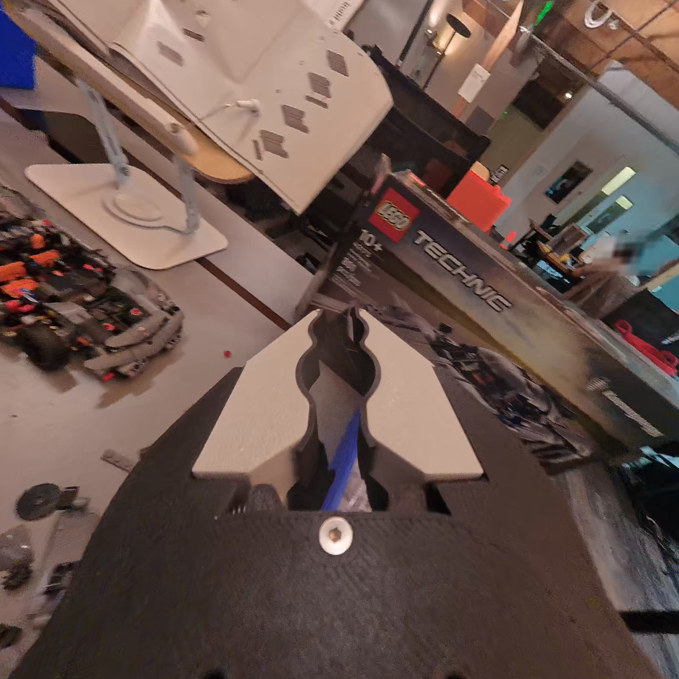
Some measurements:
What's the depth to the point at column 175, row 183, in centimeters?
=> Estimated at 53.9 cm.
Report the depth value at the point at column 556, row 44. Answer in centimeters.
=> 468.5 cm from the camera.
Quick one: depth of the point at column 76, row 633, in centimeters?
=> Its depth is about 4.2 cm.
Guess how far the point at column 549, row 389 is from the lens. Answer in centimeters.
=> 30.6 cm.
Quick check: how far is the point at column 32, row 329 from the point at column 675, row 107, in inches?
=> The distance is about 295.9 in.
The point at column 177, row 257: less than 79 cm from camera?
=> Yes.
